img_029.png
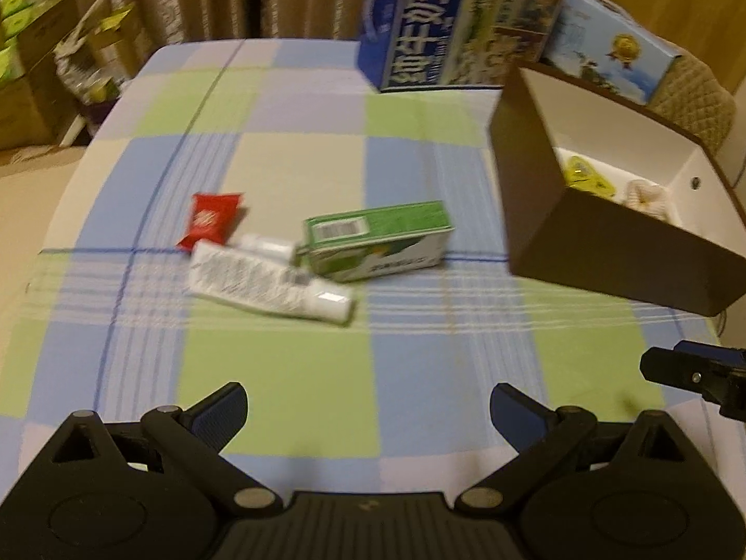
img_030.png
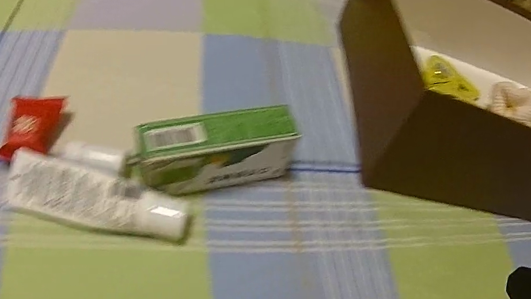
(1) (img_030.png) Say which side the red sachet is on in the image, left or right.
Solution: Left
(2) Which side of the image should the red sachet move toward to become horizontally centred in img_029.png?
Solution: Right
